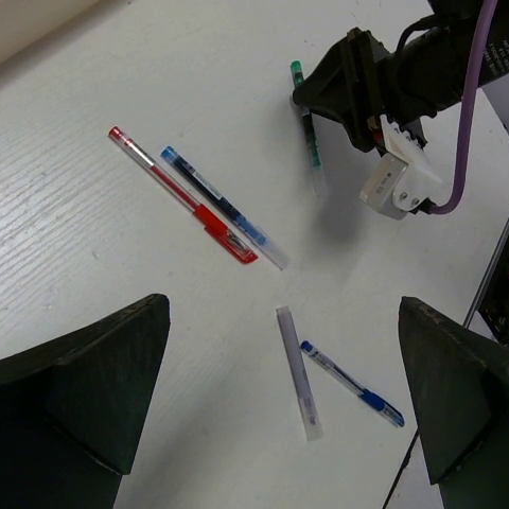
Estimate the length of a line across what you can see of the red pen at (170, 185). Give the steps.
Physical span: about 14.8 cm
Edge pixels: (111, 130), (252, 261)
Span in pixels = sqrt((252 - 111)^2 + (261 - 130)^2) = 192 px
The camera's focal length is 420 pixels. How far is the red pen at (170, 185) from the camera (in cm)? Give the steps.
Distance from the camera = focal length * physical span / span in pixels = 420 * 14.8 / 192 = 32.4 cm
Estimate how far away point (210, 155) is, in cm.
35.5
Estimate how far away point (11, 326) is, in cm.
25.4
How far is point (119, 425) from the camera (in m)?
0.11
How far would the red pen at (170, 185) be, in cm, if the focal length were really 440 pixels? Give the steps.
Distance from the camera = focal length * physical span / span in pixels = 440 * 14.8 / 192 = 33.9 cm
